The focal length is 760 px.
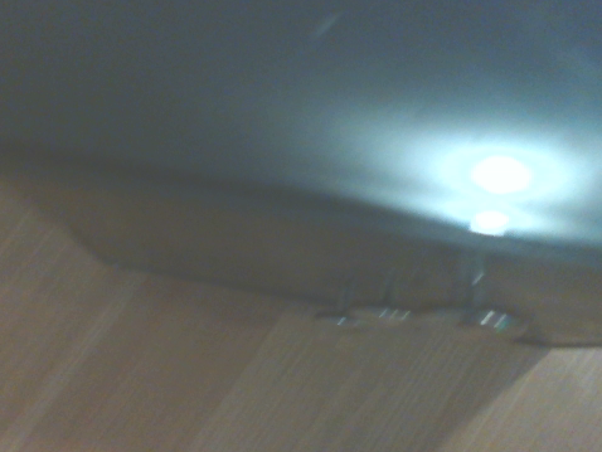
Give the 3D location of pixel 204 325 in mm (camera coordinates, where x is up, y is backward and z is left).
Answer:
(-35, -262, 33)

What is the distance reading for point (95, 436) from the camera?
0.830 feet

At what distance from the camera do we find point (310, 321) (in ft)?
0.877

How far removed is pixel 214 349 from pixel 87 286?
0.161 ft

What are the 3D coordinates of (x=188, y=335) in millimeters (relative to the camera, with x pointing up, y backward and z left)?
(-38, -261, 39)

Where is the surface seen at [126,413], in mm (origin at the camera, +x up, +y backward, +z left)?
(-64, -255, 59)

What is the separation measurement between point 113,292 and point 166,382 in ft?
0.117

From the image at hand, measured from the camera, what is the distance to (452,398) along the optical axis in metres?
0.270

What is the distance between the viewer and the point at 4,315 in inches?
10.02

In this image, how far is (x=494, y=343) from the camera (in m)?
0.275

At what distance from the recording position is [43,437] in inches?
9.87

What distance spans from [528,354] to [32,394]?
0.568ft

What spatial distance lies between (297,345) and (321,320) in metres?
0.012

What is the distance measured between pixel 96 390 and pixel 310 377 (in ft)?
0.241

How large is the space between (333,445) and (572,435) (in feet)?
0.279

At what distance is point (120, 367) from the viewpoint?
0.257 meters

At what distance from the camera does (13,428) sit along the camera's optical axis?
0.820ft

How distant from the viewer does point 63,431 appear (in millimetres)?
252
